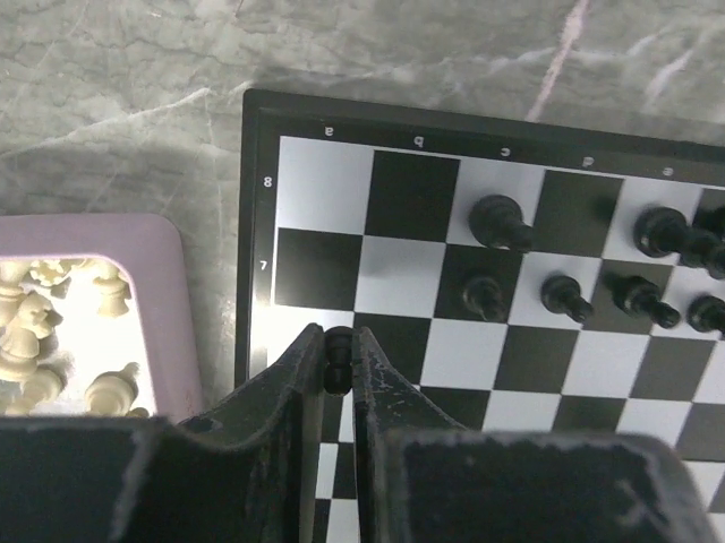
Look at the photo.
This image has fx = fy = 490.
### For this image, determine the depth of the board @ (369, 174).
about 6.9 inches

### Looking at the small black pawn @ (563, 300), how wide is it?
about 0.6 inches

